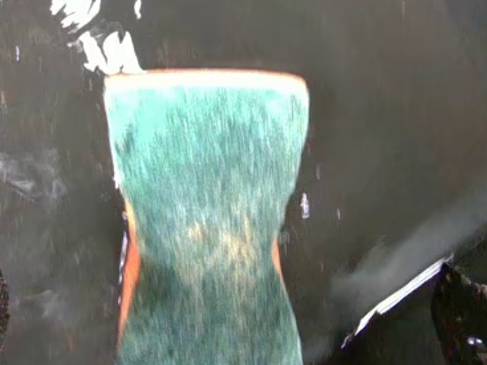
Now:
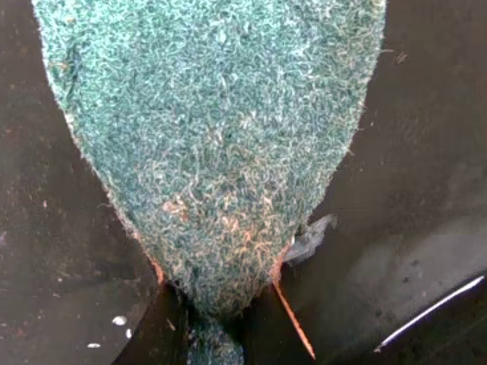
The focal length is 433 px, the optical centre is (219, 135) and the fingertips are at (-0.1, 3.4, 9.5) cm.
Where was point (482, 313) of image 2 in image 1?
[414, 319]
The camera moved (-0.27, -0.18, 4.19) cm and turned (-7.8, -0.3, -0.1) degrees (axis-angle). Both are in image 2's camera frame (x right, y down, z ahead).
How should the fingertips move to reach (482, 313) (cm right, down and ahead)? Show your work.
In image 1: (414, 319)
Lens distortion: small
With the camera's turn undone = (414, 319) rotated by (7.8, 0.3, 0.1) degrees = (407, 253)
Disparity in x = 407 − 482 = -75 px
Pixels from centre = 407 − 219 = 188 px
Depth = (focal length × move right − pixels from centre × move ahead) ÷ disparity = (433 × (-0.27) − 188 × 4.19) ÷ (-75) = (-116.91 − 787.72) ÷ (-75) = -904.63 ÷ (-75) = 12.1 cm
Right of the camera ≈ 7.5 cm
Down from the camera ≈ 5.1 cm
From the fingertips = (right, down, depth) − fingertips = (7.5, 5.1, 12.1) − (-0.1, 3.4, 9.5) = (7.6, 1.7, 2.6) cm
Between the fingers? no
